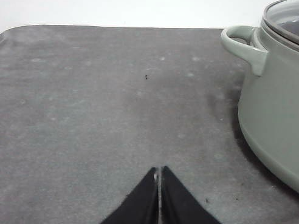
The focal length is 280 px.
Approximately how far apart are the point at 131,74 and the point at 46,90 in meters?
0.140

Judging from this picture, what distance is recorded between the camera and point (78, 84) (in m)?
0.452

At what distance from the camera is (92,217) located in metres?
0.244

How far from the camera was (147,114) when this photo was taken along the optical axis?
1.236ft

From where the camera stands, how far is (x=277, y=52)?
0.734 feet

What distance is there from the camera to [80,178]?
280 mm

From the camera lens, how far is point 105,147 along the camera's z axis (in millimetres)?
319

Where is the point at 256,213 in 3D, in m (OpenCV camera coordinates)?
(0.094, 0.090, 0.241)

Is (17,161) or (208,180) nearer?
(208,180)

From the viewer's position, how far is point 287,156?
9.06 inches

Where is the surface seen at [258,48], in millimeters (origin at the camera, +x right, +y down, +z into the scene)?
(99, -58, 245)

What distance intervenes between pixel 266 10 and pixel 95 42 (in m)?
0.419

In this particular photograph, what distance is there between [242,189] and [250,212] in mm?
25

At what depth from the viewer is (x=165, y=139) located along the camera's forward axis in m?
0.331

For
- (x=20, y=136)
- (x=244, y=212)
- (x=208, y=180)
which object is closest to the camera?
(x=244, y=212)

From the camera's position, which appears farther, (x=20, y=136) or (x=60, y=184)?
(x=20, y=136)

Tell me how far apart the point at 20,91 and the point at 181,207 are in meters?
0.414
